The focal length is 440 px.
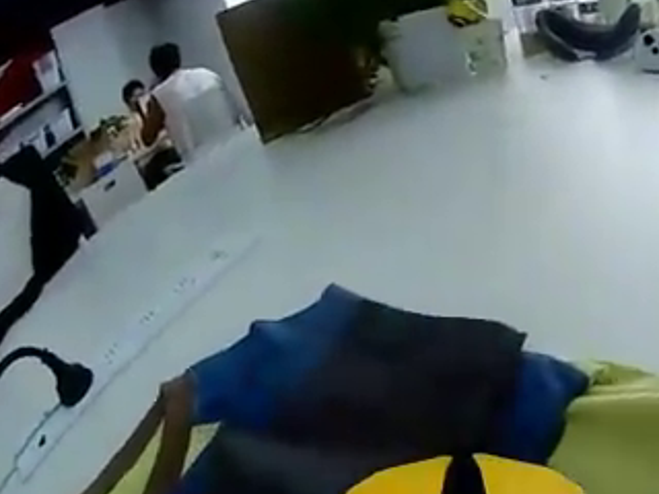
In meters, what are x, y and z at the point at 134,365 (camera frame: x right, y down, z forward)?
(-0.145, 0.079, 0.281)

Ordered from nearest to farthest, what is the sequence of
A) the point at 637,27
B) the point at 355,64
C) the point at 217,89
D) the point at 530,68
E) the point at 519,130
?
the point at 519,130 < the point at 637,27 < the point at 530,68 < the point at 355,64 < the point at 217,89

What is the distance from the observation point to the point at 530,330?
6.33 inches

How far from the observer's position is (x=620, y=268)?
0.16m

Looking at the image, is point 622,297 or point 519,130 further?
point 519,130

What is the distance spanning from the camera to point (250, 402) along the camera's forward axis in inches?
7.39

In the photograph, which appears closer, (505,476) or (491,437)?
(505,476)

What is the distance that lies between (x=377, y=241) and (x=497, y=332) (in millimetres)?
131

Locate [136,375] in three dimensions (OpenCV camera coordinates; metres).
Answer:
(-0.137, 0.082, 0.267)

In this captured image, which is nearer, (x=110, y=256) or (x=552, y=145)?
(x=552, y=145)

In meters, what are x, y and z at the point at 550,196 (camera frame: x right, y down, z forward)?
(0.135, -0.033, 0.241)

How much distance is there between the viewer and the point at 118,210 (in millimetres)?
2456

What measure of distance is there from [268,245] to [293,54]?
1.599ft

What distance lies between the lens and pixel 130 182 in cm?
249.9

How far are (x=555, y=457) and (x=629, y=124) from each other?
1.020ft

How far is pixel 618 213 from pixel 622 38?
453 mm

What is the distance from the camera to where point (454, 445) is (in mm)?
123

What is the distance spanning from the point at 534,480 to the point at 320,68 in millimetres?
743

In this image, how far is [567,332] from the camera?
0.495 feet

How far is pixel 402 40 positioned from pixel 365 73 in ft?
0.44

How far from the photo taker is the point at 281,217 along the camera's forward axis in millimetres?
391

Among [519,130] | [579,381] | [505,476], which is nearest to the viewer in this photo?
[505,476]

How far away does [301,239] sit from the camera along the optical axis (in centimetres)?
33.1
